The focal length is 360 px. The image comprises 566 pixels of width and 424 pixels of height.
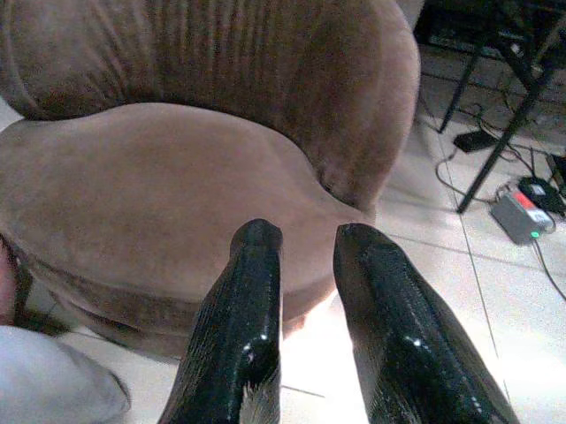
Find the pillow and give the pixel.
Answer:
(52, 389)

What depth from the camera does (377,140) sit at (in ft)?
2.003

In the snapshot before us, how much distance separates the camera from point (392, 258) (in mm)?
74

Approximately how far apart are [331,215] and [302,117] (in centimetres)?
23.1

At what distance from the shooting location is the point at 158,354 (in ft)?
2.440

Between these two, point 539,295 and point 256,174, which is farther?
point 539,295

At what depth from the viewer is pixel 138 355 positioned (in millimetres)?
792

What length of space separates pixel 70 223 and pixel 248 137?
396mm

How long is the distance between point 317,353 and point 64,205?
2.072 feet

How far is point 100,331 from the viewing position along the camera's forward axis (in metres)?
0.756

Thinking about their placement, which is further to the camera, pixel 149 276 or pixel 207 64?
pixel 207 64

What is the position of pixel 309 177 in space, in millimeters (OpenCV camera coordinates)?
(59, -69, 747)

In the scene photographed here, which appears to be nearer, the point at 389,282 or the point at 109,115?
the point at 389,282

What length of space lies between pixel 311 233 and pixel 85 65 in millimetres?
589

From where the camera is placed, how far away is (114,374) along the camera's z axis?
29.75 inches

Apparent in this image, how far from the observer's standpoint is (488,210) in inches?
50.05

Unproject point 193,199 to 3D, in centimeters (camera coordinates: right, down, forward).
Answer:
(-15.5, -1.9, 62.4)

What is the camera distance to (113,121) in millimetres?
765
